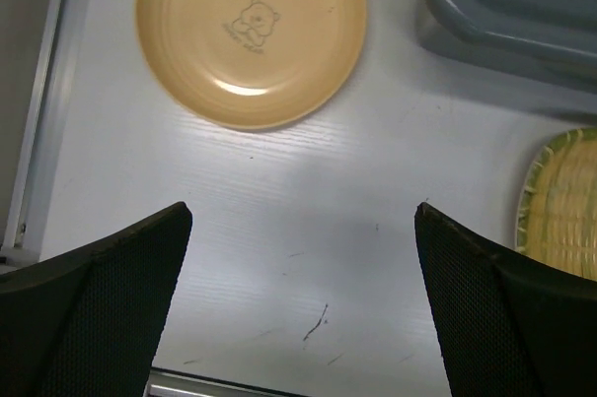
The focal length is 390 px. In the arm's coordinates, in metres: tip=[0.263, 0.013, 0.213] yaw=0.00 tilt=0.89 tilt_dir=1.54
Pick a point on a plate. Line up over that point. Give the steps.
Plate: at (251, 10)
Where the gripper would land: (303, 184)
Gap right in the picture ≈ -0.047 m
Gap up in the picture ≈ 0.155 m
Picture right, in the arm's axes = (cos(yaw), sin(yaw)) = (cos(0.00), sin(0.00)) = (1.000, 0.000)
Picture up, in the arm's axes = (-sin(yaw), cos(yaw)) = (0.000, 1.000)
Move = gap right * picture right + gap up * picture up = -0.047 * (1.000, 0.000) + 0.155 * (0.000, 1.000) = (-0.047, 0.155) m
New position = tip + move = (0.263, 0.013) + (-0.047, 0.155) = (0.216, 0.168) m
Distance to move = sqrt((-0.047)^2 + 0.155^2) = 0.162 m
Lined up already (within 0.02 m)? 0.162 >= 0.02, so no
